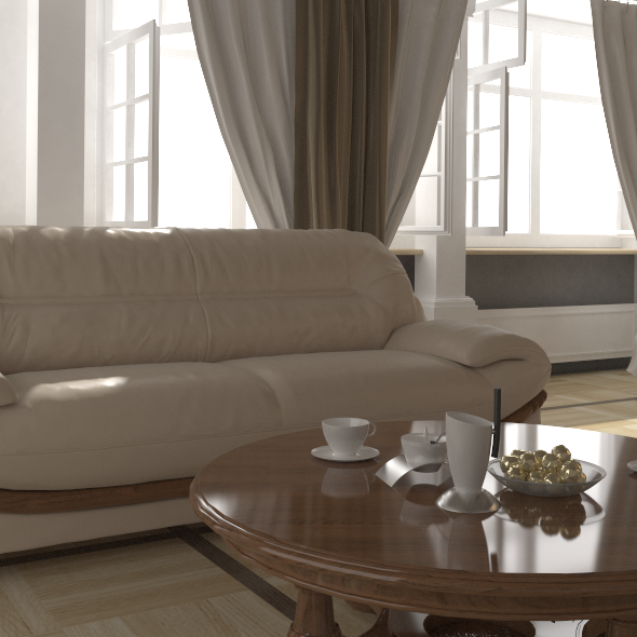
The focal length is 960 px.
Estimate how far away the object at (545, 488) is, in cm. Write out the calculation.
Endpoints: (488, 472), (605, 474)
Real size ≈ 22.6 cm
Apparent size = √((605 - 488)² + (474 - 472)²) = 117 px
Distance = focal length × real size / apparent size = 960 × 22.6 / 117 = 185.4 cm
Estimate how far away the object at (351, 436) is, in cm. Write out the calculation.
Endpoints: (323, 431), (374, 431)
Real size ≈ 11.4 cm
Apparent size = 374 - 323 = 51 px
Distance = focal length × real size / apparent size = 960 × 11.4 / 51 = 214.6 cm
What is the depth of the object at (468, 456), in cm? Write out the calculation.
Endpoints: (476, 415), (467, 513)
Real size ≈ 17.7 cm
Apparent size = √((476 - 467)² + (513 - 415)²) = 98 px
Distance = focal length × real size / apparent size = 960 × 17.7 / 98 = 173.4 cm
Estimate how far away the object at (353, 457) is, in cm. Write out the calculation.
Endpoints: (311, 453), (379, 453)
Real size ≈ 14.8 cm
Apparent size = 379 - 311 = 68 px
Distance = focal length × real size / apparent size = 960 × 14.8 / 68 = 208.9 cm
